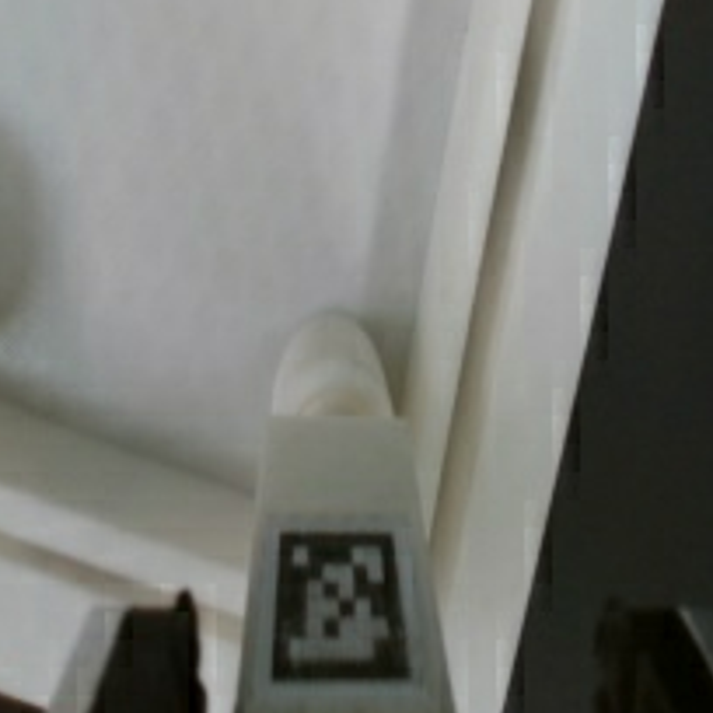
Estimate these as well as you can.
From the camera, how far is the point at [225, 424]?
About 6.1 inches.

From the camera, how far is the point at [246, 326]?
About 6.0 inches.

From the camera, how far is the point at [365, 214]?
About 5.9 inches.

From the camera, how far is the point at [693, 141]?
About 6.2 inches.

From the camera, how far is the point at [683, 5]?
About 5.9 inches.

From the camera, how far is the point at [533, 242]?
About 5.1 inches.

